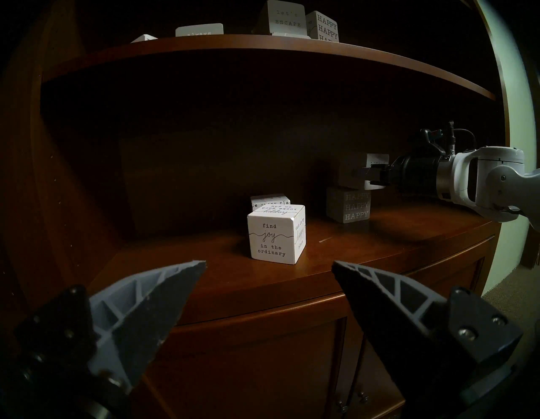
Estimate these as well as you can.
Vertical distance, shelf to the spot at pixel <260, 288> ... 0.0 centimeters
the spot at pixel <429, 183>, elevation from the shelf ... 11.0 centimeters
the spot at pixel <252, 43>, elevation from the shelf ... 29.4 centimeters
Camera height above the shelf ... 16.7 centimeters
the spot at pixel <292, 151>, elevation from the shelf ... 16.9 centimeters
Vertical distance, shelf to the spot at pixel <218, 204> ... 5.0 centimeters
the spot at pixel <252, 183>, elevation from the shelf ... 9.6 centimeters
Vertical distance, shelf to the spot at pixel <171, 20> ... 50.6 centimeters
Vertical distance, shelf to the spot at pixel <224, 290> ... 0.0 centimeters
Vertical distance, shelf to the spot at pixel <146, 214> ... 4.6 centimeters
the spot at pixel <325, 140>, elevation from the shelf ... 19.2 centimeters
